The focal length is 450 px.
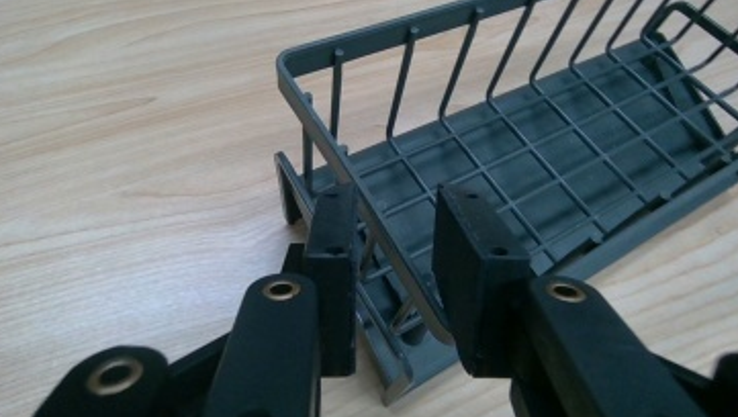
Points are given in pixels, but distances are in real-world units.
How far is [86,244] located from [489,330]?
189mm

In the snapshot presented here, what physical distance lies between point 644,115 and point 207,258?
25.2cm

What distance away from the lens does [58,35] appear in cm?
25.5

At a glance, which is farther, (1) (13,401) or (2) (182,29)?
(2) (182,29)

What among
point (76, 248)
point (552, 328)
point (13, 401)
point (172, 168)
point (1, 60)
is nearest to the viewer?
point (552, 328)

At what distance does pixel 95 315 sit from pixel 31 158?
0.094 m

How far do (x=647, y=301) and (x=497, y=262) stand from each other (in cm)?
18.3

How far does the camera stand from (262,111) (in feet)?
0.803

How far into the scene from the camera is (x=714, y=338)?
212mm

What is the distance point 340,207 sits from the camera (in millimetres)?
94

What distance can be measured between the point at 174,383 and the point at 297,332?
0.018 meters

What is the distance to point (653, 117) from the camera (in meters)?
0.258

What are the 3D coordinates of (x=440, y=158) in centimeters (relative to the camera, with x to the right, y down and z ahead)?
(3.5, -2.5, 22.2)

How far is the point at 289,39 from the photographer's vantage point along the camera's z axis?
276 millimetres

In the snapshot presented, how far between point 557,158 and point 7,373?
0.263m

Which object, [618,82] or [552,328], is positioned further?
[618,82]

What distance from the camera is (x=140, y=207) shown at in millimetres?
208

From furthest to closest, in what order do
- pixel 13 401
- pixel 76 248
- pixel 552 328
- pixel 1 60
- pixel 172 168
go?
pixel 1 60
pixel 172 168
pixel 76 248
pixel 13 401
pixel 552 328

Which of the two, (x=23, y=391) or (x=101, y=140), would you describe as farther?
(x=101, y=140)

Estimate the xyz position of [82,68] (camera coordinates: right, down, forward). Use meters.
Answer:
(-0.164, -0.080, 0.245)

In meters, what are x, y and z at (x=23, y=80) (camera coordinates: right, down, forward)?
(-0.192, -0.071, 0.236)

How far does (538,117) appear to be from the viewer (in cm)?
24.9

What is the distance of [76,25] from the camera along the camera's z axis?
0.856ft
